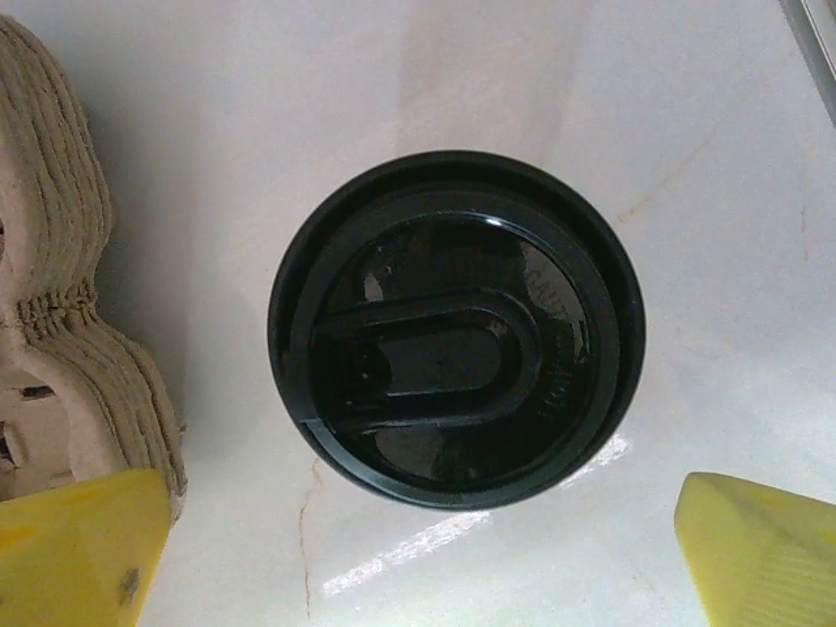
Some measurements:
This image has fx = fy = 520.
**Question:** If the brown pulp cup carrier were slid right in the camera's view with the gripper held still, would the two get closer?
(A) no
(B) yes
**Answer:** (B) yes

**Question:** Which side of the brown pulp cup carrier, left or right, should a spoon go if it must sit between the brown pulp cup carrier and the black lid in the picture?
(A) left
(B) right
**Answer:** (B) right

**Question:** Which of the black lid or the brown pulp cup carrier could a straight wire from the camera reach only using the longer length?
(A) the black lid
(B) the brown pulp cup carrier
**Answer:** (B) the brown pulp cup carrier

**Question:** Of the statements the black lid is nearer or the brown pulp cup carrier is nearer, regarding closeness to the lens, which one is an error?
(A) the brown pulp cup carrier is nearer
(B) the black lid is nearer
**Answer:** (A) the brown pulp cup carrier is nearer

